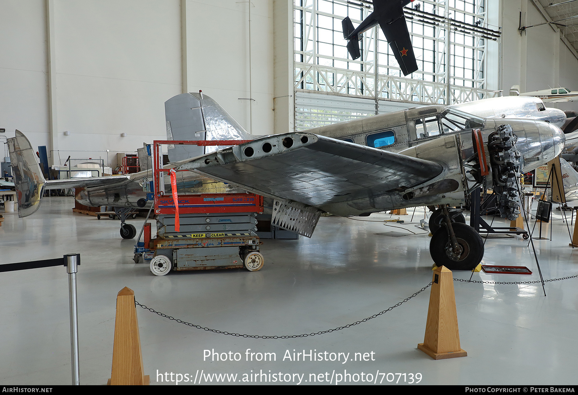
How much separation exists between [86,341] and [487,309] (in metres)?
4.37

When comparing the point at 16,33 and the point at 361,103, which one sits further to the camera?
the point at 361,103

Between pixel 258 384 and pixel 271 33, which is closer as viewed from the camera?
pixel 258 384

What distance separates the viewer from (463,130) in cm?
704

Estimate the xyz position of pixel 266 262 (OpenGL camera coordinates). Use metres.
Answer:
(-0.44, -1.26, -7.17)

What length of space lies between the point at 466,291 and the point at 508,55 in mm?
31689

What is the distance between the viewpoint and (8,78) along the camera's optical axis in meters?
17.6

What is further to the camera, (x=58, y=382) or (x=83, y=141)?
(x=83, y=141)

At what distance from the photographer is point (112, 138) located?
65.4 ft

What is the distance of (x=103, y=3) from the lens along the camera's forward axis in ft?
62.4

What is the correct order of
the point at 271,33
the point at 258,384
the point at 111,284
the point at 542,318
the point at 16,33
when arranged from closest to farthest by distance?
the point at 258,384 < the point at 542,318 < the point at 111,284 < the point at 16,33 < the point at 271,33

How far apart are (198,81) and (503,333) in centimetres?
2036

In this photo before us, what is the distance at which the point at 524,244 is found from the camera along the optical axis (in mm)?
8820

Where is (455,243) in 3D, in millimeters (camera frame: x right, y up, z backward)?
(2654, -727, -5930)

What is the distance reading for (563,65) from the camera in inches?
1357

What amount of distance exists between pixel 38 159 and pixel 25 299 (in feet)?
53.6

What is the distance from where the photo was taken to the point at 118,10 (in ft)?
63.6

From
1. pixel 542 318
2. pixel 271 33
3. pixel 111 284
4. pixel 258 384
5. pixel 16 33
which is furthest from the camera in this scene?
pixel 271 33

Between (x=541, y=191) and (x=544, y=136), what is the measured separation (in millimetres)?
13443

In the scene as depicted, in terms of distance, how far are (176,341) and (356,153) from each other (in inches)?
104

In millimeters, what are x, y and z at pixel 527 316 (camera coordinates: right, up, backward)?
(2682, -1332, -4180)

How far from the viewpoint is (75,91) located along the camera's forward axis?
18750 millimetres

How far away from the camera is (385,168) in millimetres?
4762
